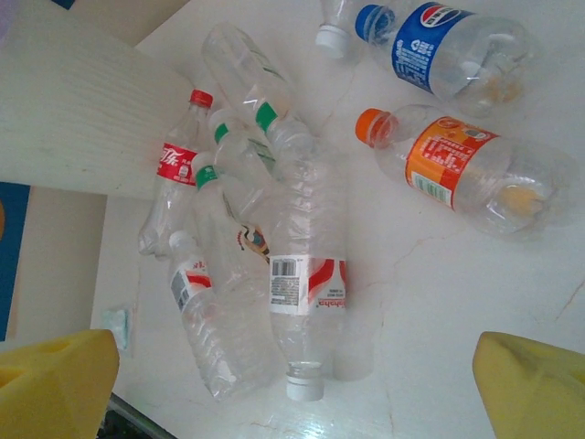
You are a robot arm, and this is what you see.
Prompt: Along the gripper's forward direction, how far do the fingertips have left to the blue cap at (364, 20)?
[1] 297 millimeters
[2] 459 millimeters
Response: 1

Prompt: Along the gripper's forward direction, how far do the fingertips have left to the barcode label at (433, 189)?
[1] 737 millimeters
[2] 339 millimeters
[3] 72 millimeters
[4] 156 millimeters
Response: 4

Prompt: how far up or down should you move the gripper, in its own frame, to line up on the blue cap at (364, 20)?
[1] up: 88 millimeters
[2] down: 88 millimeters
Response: 1

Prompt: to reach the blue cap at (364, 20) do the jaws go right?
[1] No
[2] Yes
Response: 2

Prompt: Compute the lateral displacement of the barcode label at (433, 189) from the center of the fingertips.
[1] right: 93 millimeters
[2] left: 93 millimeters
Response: 1

